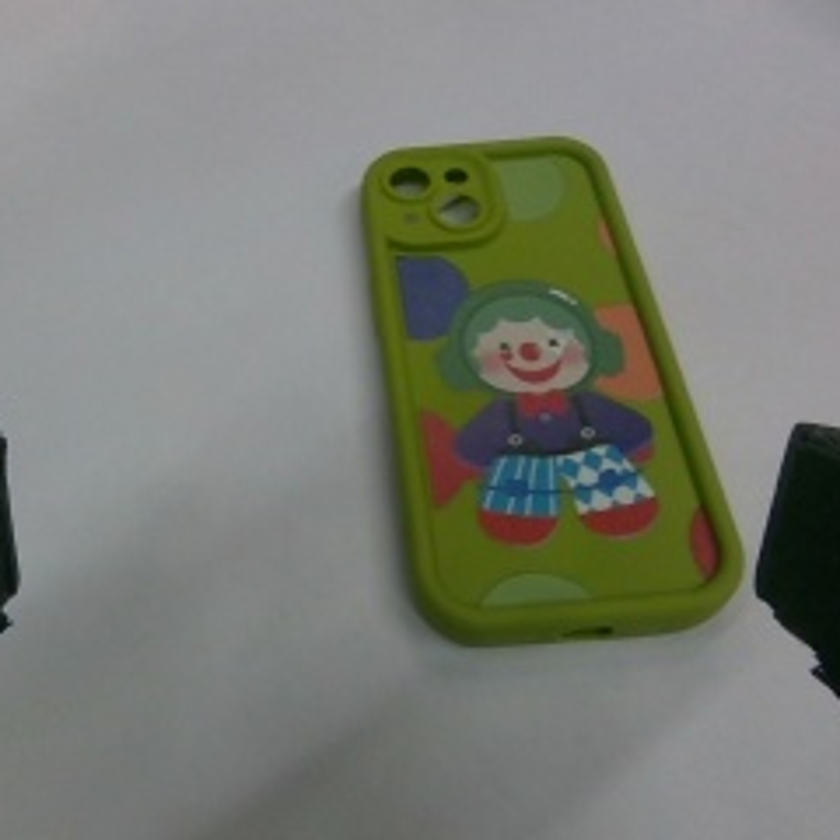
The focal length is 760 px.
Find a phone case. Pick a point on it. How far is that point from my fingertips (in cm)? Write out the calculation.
Where the fingertips would meet: at (379, 471), depth ~ 11.4 cm
Phone case: at (565, 502), depth ~ 18.1 cm
Forward = object depth - fingertip depth = 18.1 - 11.4 = 6.7 cm
Right of the fingertips ~ 5.0 cm
Down from the fingertips ~ 1.2 cm
Distance = sqrt(forward**2 + right**2 + down**2) = sqrt(6.7**2 + 5.0**2 + 1.2**2) = 8.4 cm
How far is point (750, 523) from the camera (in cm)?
18.7
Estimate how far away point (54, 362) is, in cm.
22.1
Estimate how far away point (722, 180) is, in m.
0.24
